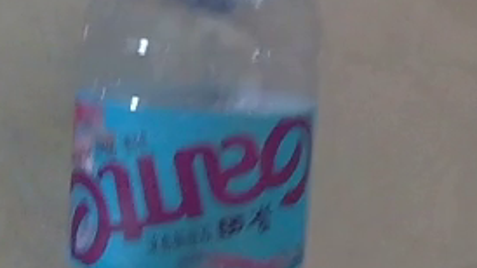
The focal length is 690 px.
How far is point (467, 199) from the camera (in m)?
0.28
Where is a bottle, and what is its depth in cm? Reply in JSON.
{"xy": [197, 68], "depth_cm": 17.9}
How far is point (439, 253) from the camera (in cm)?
27.4
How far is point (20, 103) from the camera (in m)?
0.23
